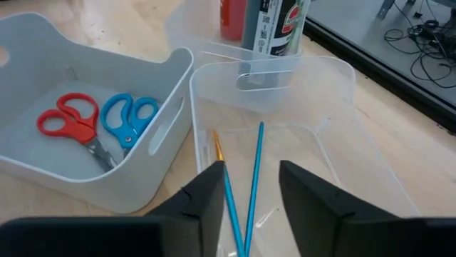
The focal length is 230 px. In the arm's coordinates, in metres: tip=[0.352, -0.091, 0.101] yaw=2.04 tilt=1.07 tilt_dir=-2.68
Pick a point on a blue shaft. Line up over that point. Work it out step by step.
Blue shaft: pixel (249, 229)
Going straight down, the gripper lands at: (241, 234)
Gap right in the image ≈ 0.007 m
Gap up in the image ≈ 0.003 m
Image right, in the arm's axes = (cos(yaw), sin(yaw)) = (cos(2.04), sin(2.04)) = (-0.452, 0.892)
Image up, in the arm's axes = (-sin(yaw), cos(yaw)) = (-0.892, -0.452)
Move = gap right × image right + gap up × image up = 0.007 × (-0.452, 0.892) + 0.003 × (-0.892, -0.452) = (-0.006, 0.005) m
Goal = tip + move = (0.352, -0.091) + (-0.006, 0.005) = (0.346, -0.086) m
Length of the move = √((-0.006)² + 0.005²) = 0.008 m
Lined up already (within 0.02 m)? 0.008 < 0.02, so yes
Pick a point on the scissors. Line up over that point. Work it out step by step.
Scissors: pixel (78, 129)
Going straight down, the gripper lands at: (241, 234)
Gap right in the image ≈ -0.161 m
Gap up in the image ≈ 0.094 m
Image right, in the arm's axes = (cos(yaw), sin(yaw)) = (cos(2.04), sin(2.04)) = (-0.452, 0.892)
Image up, in the arm's axes = (-sin(yaw), cos(yaw)) = (-0.892, -0.452)
Move = gap right × image right + gap up × image up = -0.161 × (-0.452, 0.892) + 0.094 × (-0.892, -0.452) = (-0.011, -0.186) m
Goal = tip + move = (0.352, -0.091) + (-0.011, -0.186) = (0.341, -0.277) m
Length of the move = √((-0.011)² + (-0.186)²) = 0.186 m
Lined up already (within 0.02 m)? 0.186 ≥ 0.02, so no
